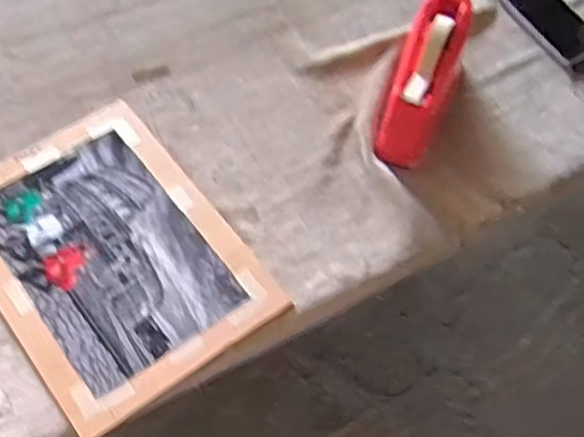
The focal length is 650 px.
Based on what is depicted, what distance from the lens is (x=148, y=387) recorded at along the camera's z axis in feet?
2.238

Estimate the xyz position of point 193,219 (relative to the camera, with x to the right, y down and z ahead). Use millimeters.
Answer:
(-118, 6, 800)

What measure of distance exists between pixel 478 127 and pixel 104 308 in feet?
1.764

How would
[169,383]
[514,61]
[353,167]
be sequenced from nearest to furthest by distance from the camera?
[169,383]
[353,167]
[514,61]

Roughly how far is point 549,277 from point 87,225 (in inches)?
45.04

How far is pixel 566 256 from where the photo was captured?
1.534 metres

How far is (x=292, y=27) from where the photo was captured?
97.0 cm

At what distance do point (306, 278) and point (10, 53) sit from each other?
1.751 feet

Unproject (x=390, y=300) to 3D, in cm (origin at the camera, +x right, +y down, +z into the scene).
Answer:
(23.2, 19.8, 149.0)

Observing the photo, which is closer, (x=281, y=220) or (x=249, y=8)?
(x=281, y=220)

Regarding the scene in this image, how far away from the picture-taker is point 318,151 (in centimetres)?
86.1

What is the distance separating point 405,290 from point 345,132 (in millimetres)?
711

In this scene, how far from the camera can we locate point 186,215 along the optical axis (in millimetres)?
804

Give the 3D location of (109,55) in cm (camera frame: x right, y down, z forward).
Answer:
(-25.2, -22.0, 94.8)

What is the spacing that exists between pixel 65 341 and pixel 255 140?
1.156 ft

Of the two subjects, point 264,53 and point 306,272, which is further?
point 264,53

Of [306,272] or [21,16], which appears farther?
[21,16]

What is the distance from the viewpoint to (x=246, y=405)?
55.80 inches

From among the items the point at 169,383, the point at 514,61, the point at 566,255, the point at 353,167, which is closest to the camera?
the point at 169,383

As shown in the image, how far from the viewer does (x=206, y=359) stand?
2.311 ft

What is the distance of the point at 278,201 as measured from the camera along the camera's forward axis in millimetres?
818

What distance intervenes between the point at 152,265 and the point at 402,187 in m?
0.321

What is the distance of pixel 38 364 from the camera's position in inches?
27.47
